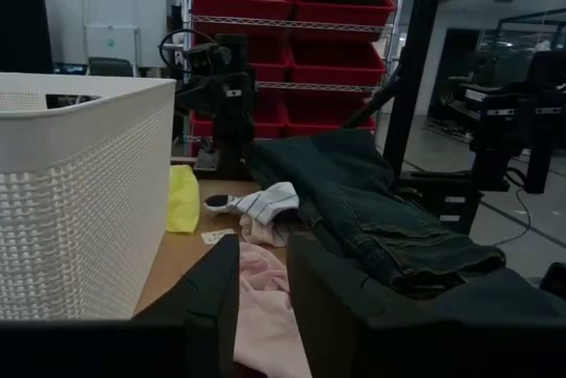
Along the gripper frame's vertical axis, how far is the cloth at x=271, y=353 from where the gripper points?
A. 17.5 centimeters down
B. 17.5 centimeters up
A
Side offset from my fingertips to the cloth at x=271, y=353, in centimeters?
2.0 centimeters right.
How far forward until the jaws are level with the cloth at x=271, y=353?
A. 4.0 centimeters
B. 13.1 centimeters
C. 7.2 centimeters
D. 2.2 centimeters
B
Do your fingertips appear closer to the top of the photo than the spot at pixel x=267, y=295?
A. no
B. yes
B
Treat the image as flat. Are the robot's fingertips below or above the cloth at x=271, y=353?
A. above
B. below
A
